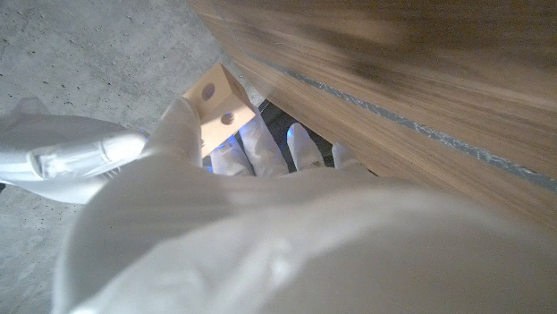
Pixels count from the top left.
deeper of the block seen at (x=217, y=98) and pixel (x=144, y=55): pixel (x=144, y=55)
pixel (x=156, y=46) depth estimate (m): 0.569
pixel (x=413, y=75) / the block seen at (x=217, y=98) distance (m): 0.165
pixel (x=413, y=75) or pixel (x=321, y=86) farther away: pixel (x=321, y=86)
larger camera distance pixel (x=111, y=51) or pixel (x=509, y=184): pixel (x=111, y=51)
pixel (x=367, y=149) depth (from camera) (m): 0.381
